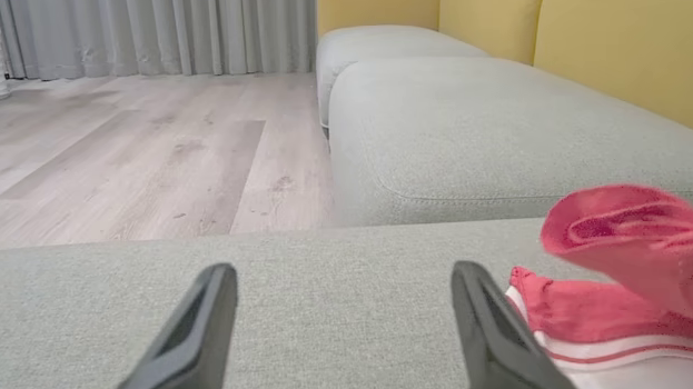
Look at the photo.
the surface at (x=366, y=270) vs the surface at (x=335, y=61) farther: the surface at (x=335, y=61)
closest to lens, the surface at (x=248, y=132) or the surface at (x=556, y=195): the surface at (x=556, y=195)
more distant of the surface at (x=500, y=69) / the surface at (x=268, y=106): the surface at (x=268, y=106)
